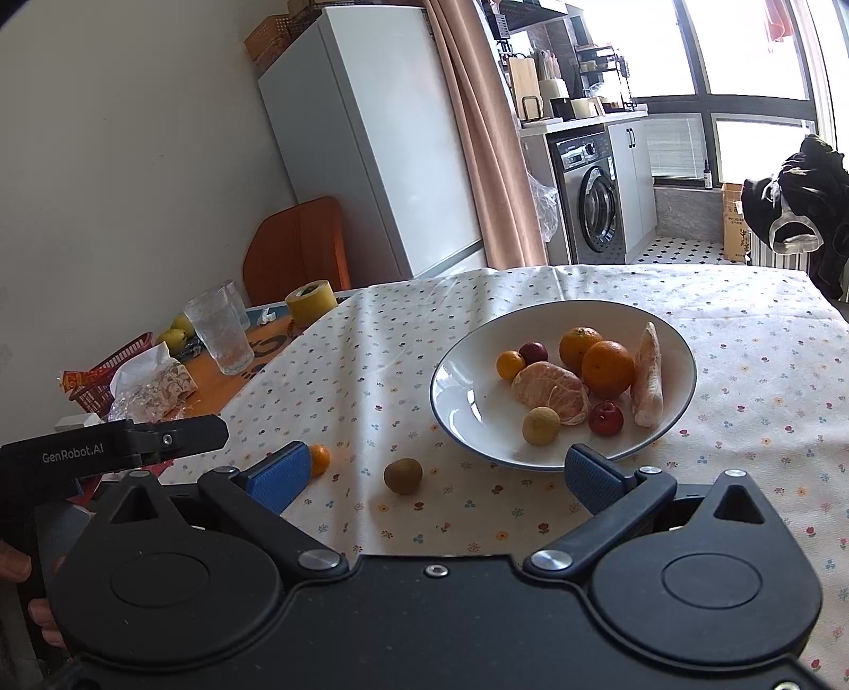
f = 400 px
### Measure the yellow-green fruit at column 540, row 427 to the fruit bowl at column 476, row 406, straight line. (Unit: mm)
My estimate is 70 millimetres.

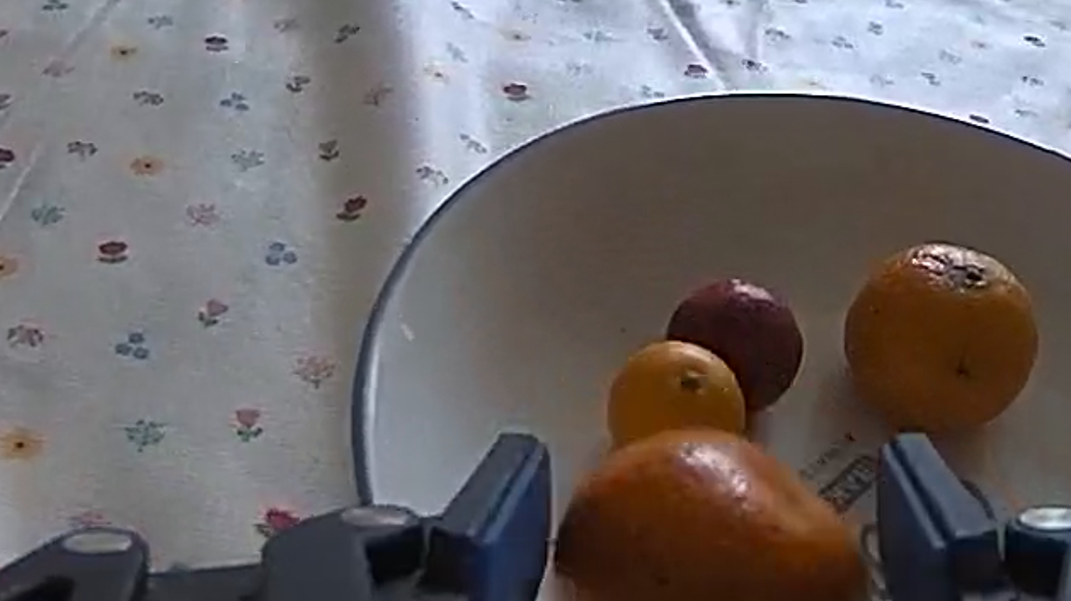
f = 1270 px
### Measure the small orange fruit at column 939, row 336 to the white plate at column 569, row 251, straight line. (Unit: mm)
My estimate is 74 millimetres.

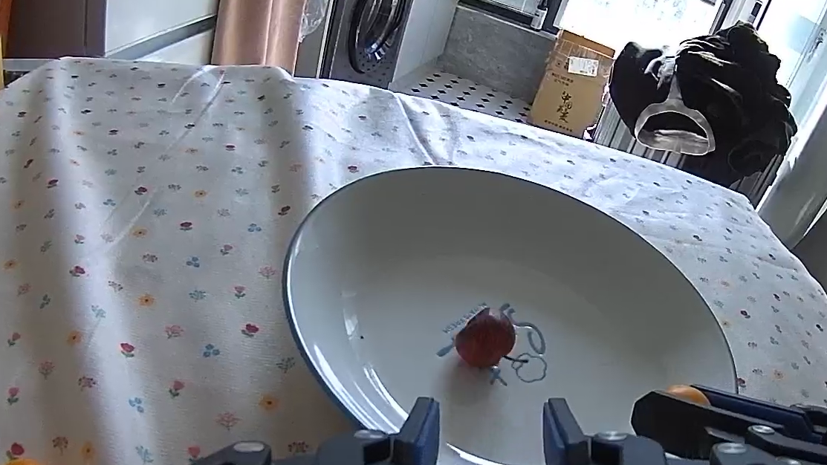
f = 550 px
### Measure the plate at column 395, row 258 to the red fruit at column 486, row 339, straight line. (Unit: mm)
My estimate is 65 millimetres.

